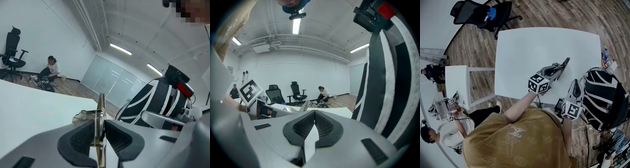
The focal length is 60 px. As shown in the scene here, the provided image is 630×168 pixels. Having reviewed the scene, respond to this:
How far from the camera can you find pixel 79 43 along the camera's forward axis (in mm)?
2889

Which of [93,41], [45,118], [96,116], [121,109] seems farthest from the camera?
[93,41]

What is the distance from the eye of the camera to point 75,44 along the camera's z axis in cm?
270.1

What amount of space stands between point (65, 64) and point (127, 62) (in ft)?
13.159

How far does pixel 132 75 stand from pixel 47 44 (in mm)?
4796

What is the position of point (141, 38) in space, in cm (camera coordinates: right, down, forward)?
(194.3, -243.9, 274.3)

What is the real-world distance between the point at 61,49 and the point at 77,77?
234.2 cm

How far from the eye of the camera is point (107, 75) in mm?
4465

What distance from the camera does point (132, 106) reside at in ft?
0.920

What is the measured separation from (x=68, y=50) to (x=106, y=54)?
2946 mm

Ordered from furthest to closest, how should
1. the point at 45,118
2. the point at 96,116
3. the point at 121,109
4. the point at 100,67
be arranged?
the point at 100,67, the point at 121,109, the point at 45,118, the point at 96,116

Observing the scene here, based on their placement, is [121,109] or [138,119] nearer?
[138,119]

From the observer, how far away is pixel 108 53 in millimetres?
4694

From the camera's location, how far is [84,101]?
45.6 cm

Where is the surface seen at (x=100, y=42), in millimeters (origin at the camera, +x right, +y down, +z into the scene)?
(-248, -3008, 4124)

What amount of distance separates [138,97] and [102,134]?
0.841 ft

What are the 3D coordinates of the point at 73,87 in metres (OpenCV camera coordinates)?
(-1.588, 0.140, 2.973)

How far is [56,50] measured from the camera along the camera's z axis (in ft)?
6.428

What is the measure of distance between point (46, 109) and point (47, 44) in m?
2.644

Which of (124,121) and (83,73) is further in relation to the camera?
(83,73)

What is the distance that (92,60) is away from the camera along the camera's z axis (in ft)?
15.764

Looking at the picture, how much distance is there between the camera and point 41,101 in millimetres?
190

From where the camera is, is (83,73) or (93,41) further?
(83,73)
